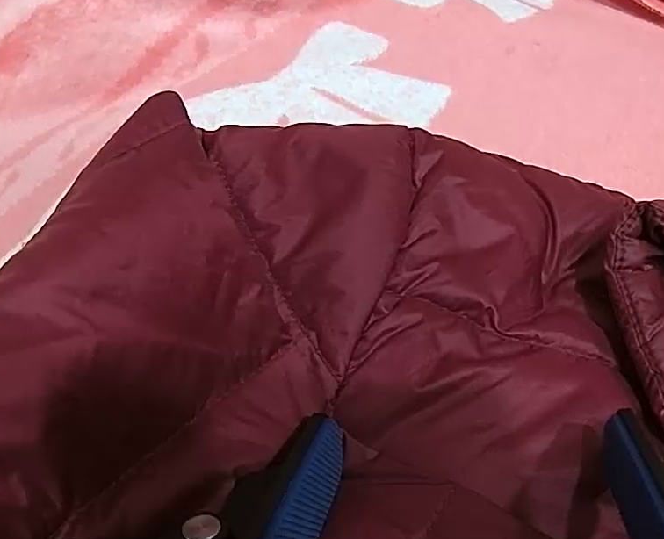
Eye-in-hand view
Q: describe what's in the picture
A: A maroon quilted puffer garment lies on pink and white fabric, with two blue-tipped gripper fingers at the bottom of the view.
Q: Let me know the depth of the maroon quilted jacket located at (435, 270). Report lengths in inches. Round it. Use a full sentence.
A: From where the picture was taken, the maroon quilted jacket located at (435, 270) is about 6 in away.
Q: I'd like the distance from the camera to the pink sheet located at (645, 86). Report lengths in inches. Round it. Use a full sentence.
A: The distance from the camera to the pink sheet located at (645, 86) is 9 in.
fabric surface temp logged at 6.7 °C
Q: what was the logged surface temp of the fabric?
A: The fabric surface was logged at 6.7 °C.
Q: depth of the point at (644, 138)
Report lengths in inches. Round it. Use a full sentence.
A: The point at (644, 138) has a depth from the camera of 8 in.
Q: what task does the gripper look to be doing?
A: probably handling or folding a garment
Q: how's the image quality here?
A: a bit soft, with shadows in the lower part
